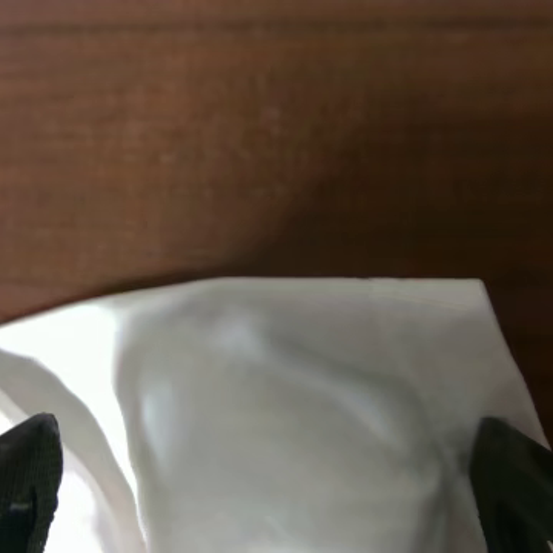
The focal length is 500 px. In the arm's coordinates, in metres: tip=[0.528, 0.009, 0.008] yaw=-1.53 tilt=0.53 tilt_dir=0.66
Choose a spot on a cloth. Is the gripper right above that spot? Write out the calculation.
Cloth: pixel (268, 404)
Spot straight below the gripper: (282, 438)
Error right in the picture ≈ -0.004 m
Error up in the picture ≈ 0.007 m
Picture right, in the arm's axes = (cos(yaw), sin(yaw)) = (cos(-1.53), sin(-1.53)) = (0.041, -0.999)
Picture up, in the arm's axes = (-sin(yaw), cos(yaw)) = (0.999, 0.041)
Move = error right · picture right + error up · picture up = -0.004 · (0.041, -0.999) + 0.007 · (0.999, 0.041) = (0.007, 0.004) m
Target = tip + move = (0.528, 0.009) + (0.007, 0.004) = (0.535, 0.013) m
Length of the move = √(0.007² + 0.004²) = 0.008 m
Lined up (within 0.02 m)? 0.008 < 0.02, so yes
